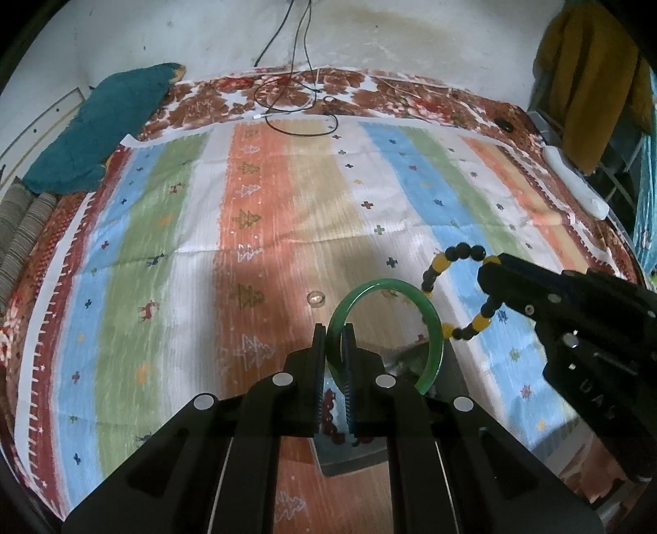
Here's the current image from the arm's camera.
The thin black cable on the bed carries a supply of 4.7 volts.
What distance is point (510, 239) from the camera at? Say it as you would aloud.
Sixteen inches

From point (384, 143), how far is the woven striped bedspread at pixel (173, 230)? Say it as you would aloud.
Nineteen inches

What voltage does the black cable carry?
4.7 volts

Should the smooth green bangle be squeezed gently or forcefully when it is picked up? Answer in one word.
Gently

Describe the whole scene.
Black gripper jaws reach over a bed spread with a striped cloth, with a green bangle at their tips. Another black gripper on the right has a beaded bracelet at its end. Pillows, a dark cable and a brownish-yellow garment can be seen around the edges.

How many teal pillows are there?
There is one teal pillow.

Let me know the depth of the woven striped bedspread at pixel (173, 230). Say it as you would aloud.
Thirteen inches

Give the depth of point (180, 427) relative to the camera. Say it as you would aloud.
Two inches

